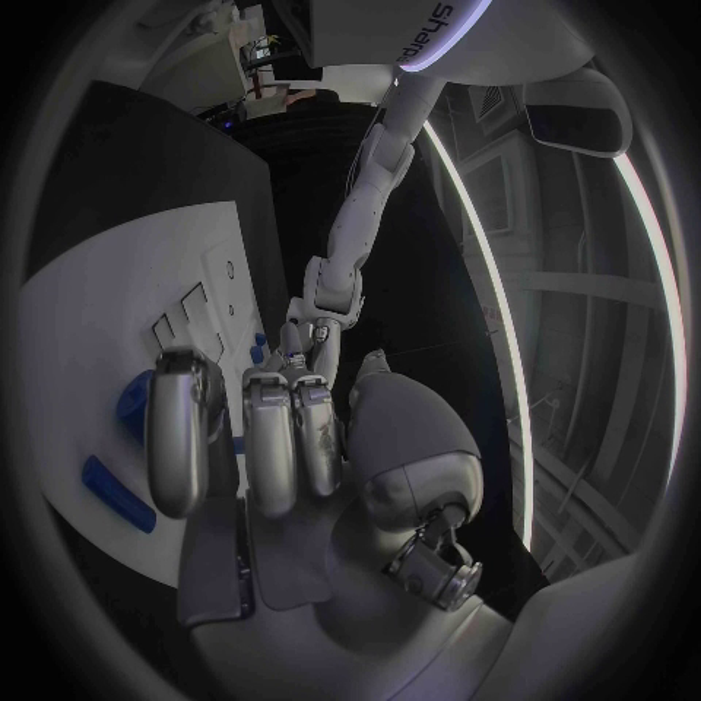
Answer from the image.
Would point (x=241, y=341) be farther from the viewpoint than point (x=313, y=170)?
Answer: no
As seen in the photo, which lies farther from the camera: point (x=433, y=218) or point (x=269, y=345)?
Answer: point (x=433, y=218)
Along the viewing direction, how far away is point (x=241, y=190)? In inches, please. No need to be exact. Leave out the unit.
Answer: 12
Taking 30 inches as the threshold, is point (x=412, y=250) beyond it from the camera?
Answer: yes
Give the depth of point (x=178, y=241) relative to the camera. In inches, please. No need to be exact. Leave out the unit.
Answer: 5
